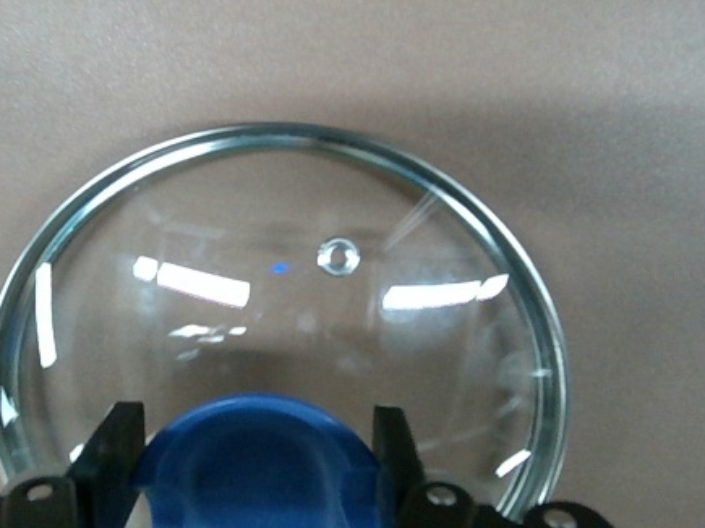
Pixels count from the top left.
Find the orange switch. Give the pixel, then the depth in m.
Not in frame

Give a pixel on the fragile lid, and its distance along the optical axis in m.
(x=276, y=264), 0.184 m

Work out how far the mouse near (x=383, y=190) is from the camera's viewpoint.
Not in the image

